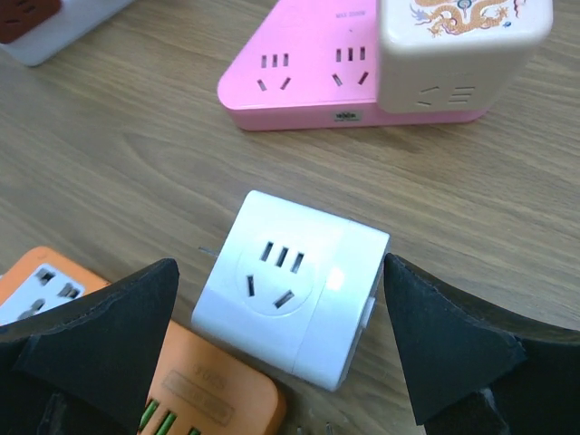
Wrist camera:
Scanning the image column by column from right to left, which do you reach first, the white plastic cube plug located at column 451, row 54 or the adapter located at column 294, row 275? the white plastic cube plug
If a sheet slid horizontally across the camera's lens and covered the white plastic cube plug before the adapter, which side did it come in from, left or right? right
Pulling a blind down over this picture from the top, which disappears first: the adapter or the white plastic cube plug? the white plastic cube plug
